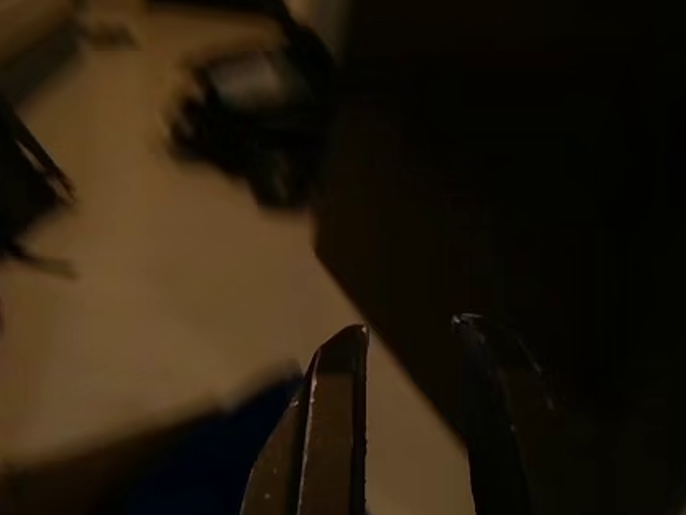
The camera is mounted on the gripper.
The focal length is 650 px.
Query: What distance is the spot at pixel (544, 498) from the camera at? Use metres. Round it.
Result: I'd estimate 0.07 meters.
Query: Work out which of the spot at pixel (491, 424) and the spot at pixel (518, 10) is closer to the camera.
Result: It looks like the spot at pixel (491, 424) is nearer.
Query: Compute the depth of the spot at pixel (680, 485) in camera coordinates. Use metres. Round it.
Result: I'd estimate 0.83 meters.
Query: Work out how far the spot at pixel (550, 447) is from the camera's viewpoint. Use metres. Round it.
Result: Approximately 0.08 meters.
